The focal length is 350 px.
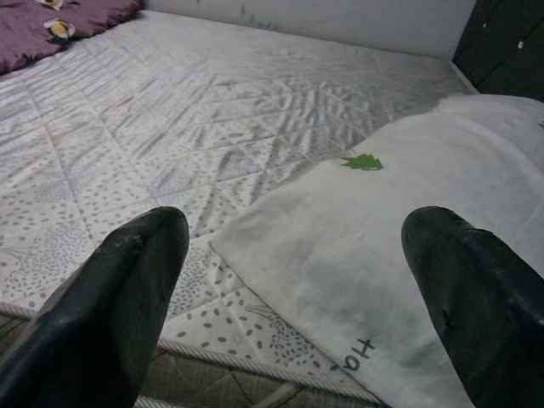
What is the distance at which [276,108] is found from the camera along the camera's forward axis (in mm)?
814

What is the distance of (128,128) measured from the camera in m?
0.663

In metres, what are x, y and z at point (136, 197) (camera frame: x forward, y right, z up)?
(0.512, -0.203, 0.009)

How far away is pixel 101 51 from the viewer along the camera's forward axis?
3.194ft

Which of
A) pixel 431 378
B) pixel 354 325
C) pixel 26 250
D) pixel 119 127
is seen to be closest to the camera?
pixel 431 378

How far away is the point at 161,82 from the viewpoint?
0.844 metres

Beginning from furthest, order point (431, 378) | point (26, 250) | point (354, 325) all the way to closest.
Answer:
point (26, 250), point (354, 325), point (431, 378)

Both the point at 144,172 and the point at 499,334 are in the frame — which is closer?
the point at 499,334

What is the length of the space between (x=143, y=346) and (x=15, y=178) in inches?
22.40

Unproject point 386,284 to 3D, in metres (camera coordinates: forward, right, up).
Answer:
(0.325, 0.106, -0.075)

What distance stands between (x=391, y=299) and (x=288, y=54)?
1.017 m

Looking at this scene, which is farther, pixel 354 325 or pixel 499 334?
pixel 354 325

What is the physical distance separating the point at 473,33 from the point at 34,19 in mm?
1377

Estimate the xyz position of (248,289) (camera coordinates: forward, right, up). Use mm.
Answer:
(411, -30, -101)

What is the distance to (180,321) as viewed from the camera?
0.368 meters

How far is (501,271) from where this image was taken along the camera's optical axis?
6.5 cm

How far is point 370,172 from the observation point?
392mm

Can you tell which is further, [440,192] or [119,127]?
[119,127]

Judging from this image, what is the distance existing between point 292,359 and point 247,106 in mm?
596

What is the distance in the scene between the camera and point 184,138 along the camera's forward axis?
0.659 metres

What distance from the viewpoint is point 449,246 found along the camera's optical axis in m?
0.079

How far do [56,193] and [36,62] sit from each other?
572 mm

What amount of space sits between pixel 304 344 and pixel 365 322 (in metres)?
0.071
